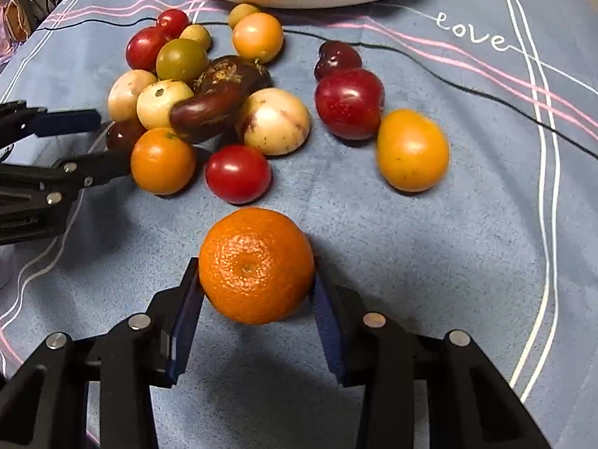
The span of the orange at pixel x=255, y=259 from edge to edge is 4.3 centimeters.
Measured across, the red tomato at pixel x=239, y=174 comes to 3.2 centimeters.
Between the orange at pixel x=255, y=259 and the red tomato at pixel x=239, y=174, the more distant from the lens is the red tomato.
